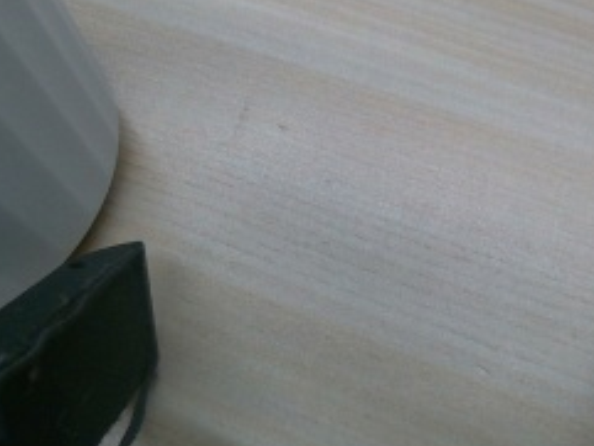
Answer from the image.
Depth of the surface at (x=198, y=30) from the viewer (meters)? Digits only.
0.140
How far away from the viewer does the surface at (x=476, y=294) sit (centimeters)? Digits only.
10.1
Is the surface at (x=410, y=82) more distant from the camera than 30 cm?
no
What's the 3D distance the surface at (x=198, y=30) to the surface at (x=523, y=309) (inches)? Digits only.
4.1
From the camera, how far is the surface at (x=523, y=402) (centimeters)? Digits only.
9.1
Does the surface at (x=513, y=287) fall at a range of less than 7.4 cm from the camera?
no
